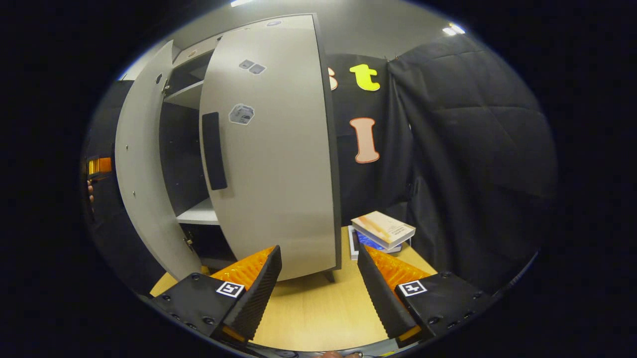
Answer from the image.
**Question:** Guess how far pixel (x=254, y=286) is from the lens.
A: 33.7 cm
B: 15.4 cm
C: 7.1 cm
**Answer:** C

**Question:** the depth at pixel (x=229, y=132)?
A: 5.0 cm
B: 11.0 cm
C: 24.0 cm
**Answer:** C

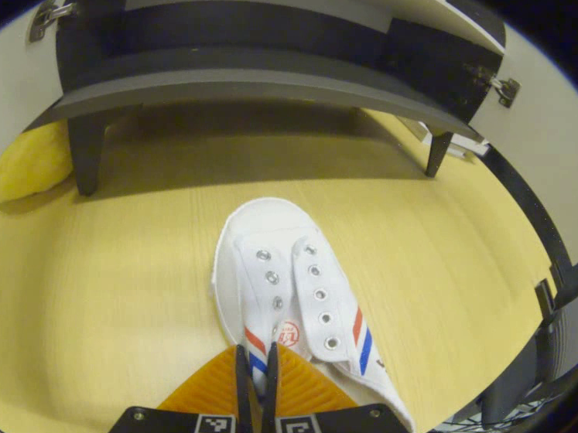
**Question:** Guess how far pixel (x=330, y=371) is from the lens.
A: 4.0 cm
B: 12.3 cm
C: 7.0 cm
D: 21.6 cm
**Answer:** B

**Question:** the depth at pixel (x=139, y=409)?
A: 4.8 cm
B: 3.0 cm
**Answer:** A

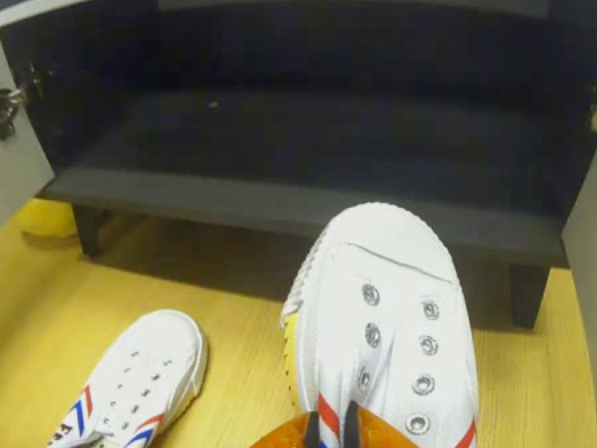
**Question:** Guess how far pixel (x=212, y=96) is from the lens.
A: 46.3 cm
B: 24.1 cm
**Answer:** A

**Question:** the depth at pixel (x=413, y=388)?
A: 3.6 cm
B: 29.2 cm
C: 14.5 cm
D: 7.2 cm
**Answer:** C

